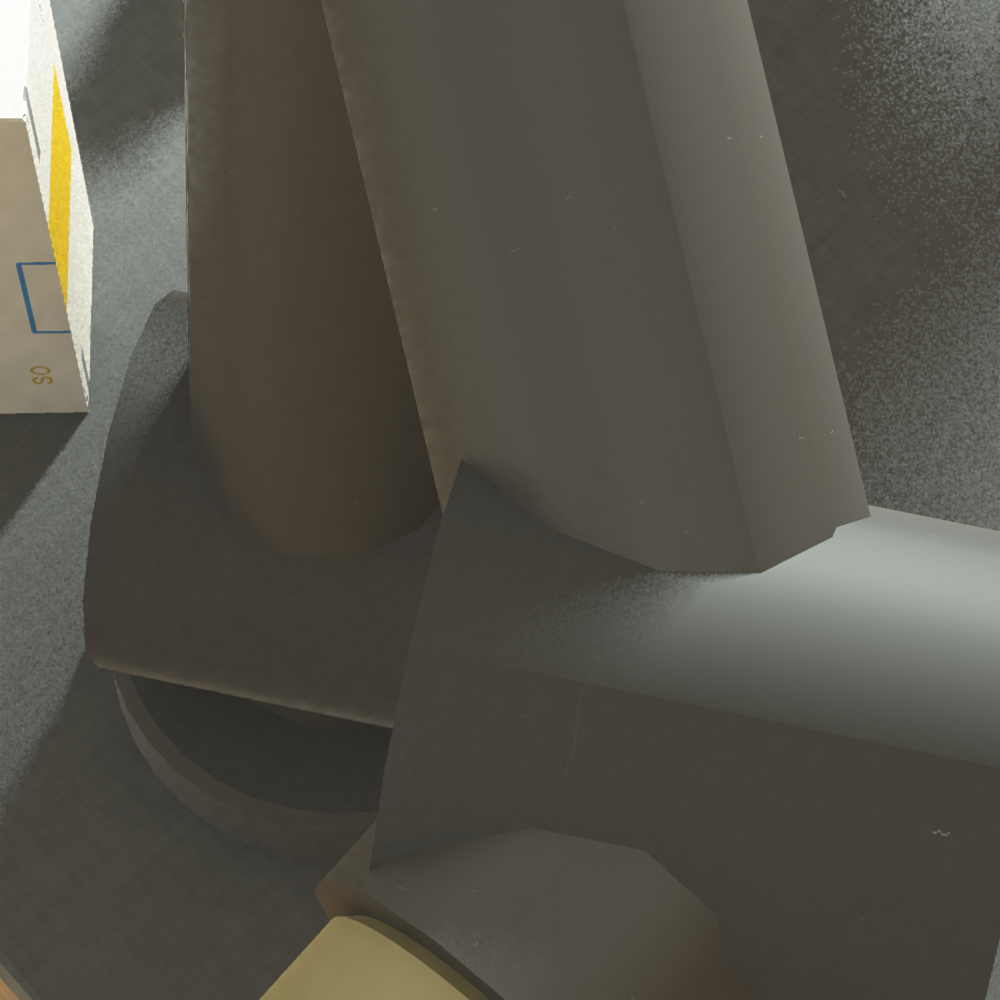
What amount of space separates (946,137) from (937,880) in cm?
54.1

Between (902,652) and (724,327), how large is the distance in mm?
68

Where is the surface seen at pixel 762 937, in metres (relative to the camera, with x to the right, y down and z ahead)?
(0.047, 0.078, 0.668)

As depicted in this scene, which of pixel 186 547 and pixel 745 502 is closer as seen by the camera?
pixel 745 502

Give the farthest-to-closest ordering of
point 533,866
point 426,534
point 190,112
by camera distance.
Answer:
point 426,534 > point 190,112 > point 533,866

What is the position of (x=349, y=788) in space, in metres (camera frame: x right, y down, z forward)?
(-0.042, 0.080, 1.036)

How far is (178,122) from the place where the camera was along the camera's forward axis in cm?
116.5

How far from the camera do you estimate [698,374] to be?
67.5 centimetres

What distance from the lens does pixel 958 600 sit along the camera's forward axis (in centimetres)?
67.5

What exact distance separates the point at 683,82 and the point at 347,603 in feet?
1.006

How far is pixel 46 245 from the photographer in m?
1.026

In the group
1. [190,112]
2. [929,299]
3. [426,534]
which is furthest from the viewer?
[929,299]

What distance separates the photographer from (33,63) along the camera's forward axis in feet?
3.238

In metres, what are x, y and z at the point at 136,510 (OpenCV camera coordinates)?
(-0.094, 0.003, 0.963)

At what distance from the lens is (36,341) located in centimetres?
107.9

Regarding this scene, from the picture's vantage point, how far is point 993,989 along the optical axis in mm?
1049

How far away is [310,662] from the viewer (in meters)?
0.974

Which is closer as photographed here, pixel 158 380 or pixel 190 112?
pixel 190 112

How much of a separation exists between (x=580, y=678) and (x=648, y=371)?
5.8 centimetres

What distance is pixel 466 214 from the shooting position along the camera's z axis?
0.682 metres

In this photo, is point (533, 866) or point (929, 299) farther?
point (929, 299)

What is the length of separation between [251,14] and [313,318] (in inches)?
3.73
